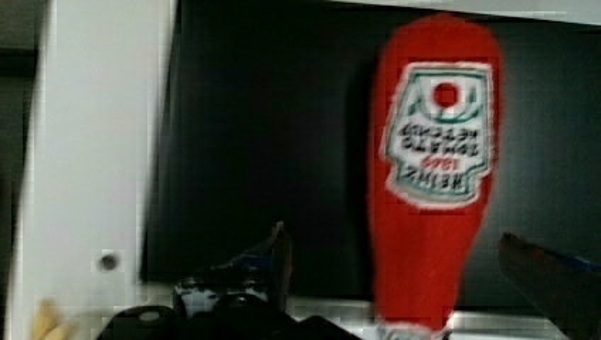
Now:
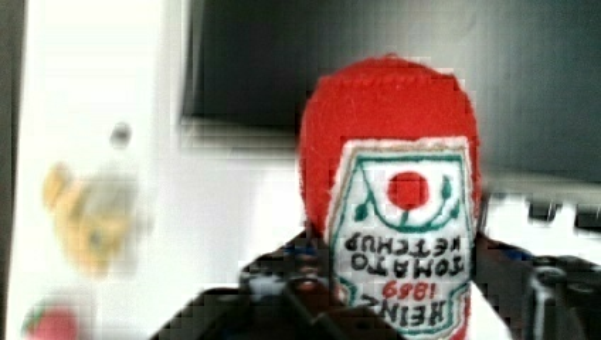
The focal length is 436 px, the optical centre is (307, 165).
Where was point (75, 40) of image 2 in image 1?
out of view
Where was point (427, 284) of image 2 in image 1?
moved
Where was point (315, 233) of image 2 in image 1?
moved
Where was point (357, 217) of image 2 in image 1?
moved
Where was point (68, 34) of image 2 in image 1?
out of view
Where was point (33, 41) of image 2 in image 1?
out of view
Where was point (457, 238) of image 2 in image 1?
moved
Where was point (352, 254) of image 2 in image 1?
moved
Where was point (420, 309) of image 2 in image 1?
moved
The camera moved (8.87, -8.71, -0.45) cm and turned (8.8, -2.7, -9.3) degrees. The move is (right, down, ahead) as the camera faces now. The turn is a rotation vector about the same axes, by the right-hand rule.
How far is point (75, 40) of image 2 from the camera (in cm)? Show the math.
Same point in image 1: out of view, so can't triangulate
Depth by eye ≈ 49.0 cm
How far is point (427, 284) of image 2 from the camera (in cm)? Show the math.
Same point in image 1: it moved, so can't triangulate
Depth by eye ≈ 14.1 cm
